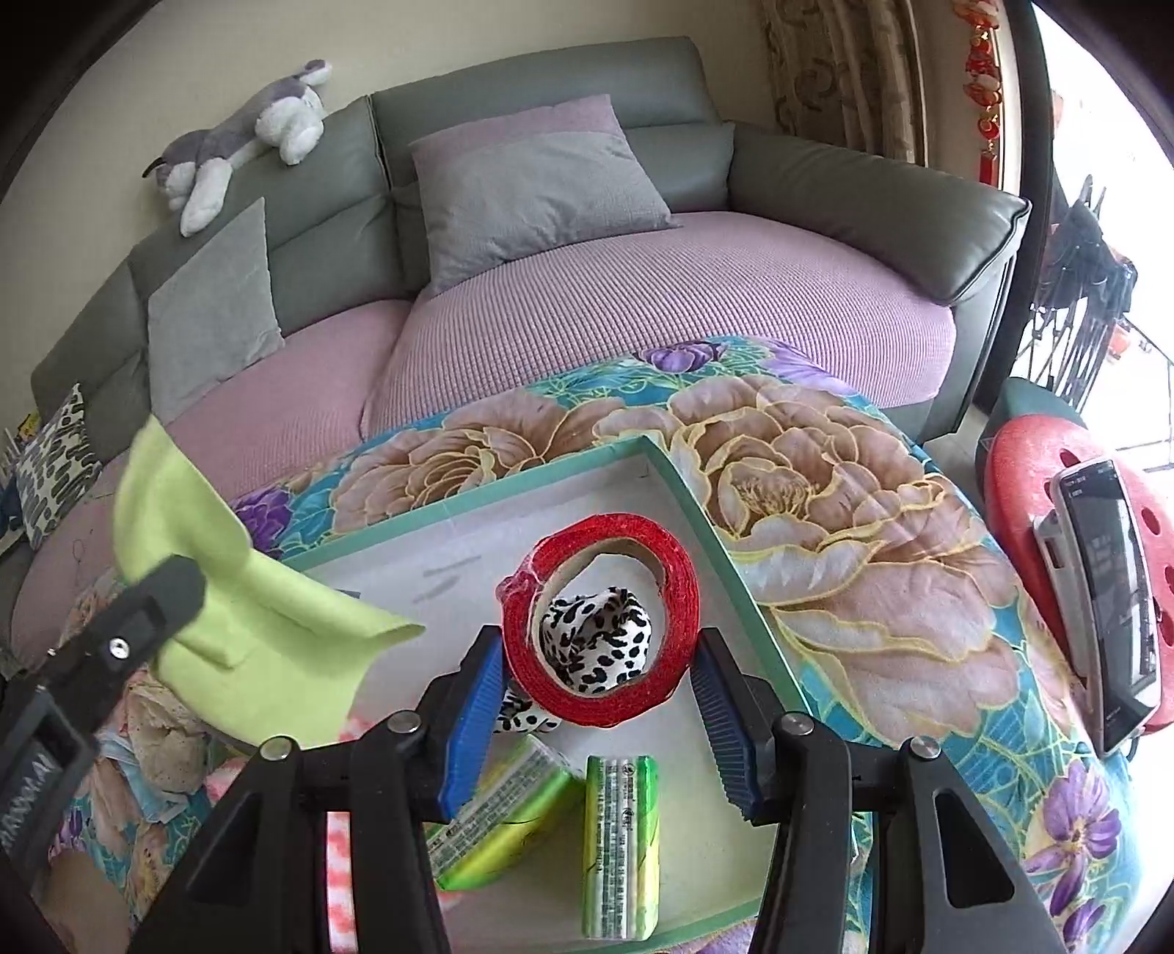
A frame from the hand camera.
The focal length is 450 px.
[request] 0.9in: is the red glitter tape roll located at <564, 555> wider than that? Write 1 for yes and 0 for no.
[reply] 1
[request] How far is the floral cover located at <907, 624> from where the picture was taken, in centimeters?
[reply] 16.4cm.
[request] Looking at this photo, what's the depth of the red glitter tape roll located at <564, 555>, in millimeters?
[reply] 122mm.
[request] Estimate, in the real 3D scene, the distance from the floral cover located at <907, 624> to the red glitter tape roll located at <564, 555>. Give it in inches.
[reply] 6.3in.
